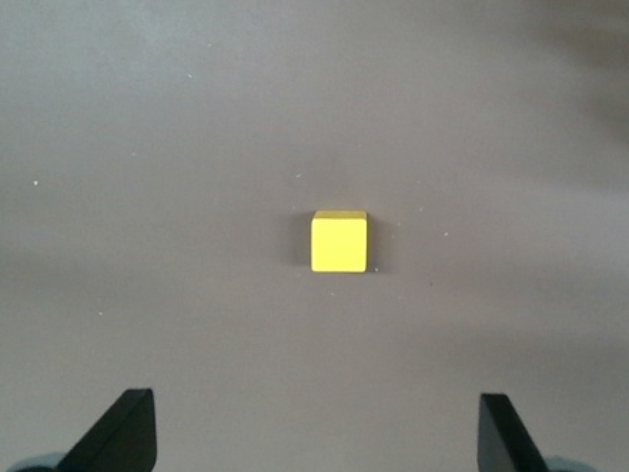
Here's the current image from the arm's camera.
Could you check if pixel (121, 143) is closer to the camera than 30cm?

No

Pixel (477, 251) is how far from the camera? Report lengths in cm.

54.1

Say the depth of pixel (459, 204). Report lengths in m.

0.533

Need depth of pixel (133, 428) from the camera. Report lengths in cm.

14.3

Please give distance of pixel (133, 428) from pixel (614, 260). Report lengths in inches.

20.3

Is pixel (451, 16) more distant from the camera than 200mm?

Yes

